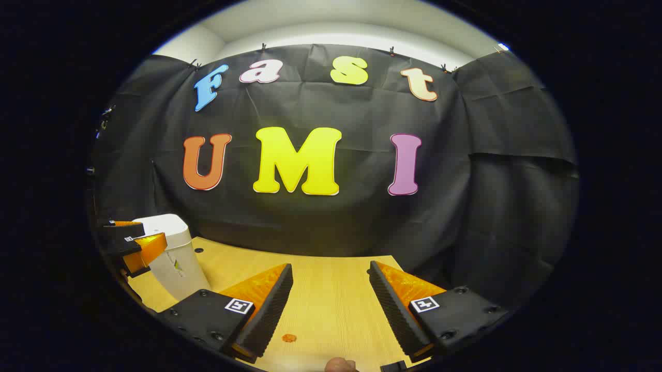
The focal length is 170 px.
Query: What depth would a depth sensor at the camera report for point 351,169?
A: 469.1cm
B: 125.2cm
C: 64.7cm
D: 242.4cm
Result: C
Query: What depth would a depth sensor at the camera report for point 421,223?
A: 47.1cm
B: 66.9cm
Result: B
Query: What depth would a depth sensor at the camera report for point 465,163?
A: 30.3cm
B: 61.3cm
Result: B
Query: What depth would a depth sensor at the camera report for point 427,156?
A: 63.0cm
B: 38.6cm
C: 14.5cm
D: 23.7cm
Result: A
Query: What depth would a depth sensor at the camera report for point 258,139?
A: 63.0cm
B: 28.8cm
Result: A
Query: What depth would a depth sensor at the camera report for point 419,81?
A: 87.4cm
B: 26.0cm
C: 58.3cm
D: 39.0cm
Result: C
Query: In this picture, how far from the camera is point 422,261?
A: 37.2cm
B: 69.8cm
C: 19.9cm
D: 10.6cm
Result: B
Query: Taking depth into account, what's the distance between point 419,81 and point 421,223?
A: 158.6cm
B: 82.1cm
Result: B
